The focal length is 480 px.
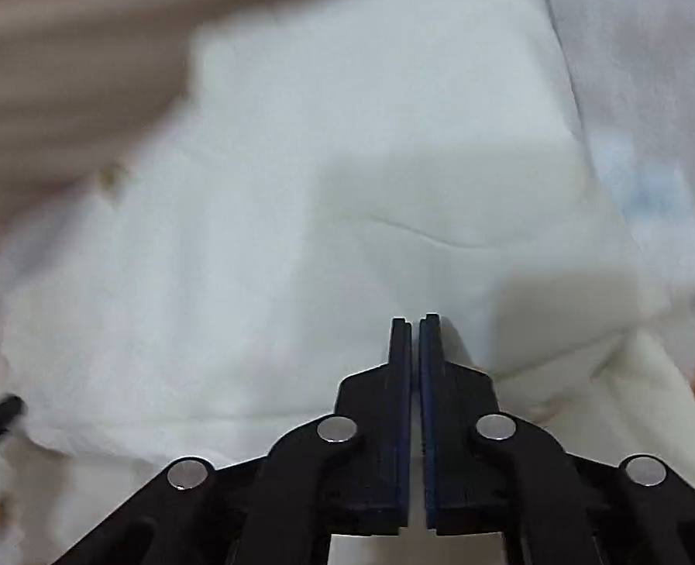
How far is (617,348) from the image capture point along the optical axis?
0.124 m

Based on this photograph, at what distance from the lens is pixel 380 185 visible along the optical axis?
0.648ft

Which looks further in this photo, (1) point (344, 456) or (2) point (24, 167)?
(2) point (24, 167)

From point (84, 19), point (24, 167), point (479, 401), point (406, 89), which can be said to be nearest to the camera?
point (479, 401)

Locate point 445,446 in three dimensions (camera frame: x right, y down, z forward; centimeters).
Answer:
(1.7, 3.1, 8.6)

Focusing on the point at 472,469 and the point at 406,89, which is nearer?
the point at 472,469

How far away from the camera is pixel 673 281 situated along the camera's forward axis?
121 mm

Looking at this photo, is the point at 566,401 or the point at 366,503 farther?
the point at 566,401

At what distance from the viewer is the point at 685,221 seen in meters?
0.122

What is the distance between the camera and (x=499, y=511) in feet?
0.235

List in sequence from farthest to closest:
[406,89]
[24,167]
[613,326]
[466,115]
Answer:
[24,167], [406,89], [466,115], [613,326]

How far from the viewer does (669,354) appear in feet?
0.381

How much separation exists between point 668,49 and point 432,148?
0.348 ft

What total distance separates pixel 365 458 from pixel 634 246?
10.7cm

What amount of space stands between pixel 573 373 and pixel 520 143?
86 mm

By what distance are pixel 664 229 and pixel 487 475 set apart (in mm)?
103

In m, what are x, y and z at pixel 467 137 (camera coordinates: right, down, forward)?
(0.047, -0.057, 0.178)

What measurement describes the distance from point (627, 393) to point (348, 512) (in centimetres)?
8.9

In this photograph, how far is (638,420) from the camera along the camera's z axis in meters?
0.112

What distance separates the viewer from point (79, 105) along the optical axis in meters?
0.376

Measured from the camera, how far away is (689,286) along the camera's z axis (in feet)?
0.383

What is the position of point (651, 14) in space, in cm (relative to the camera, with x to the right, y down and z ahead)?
(12.5, -10.9, 14.6)
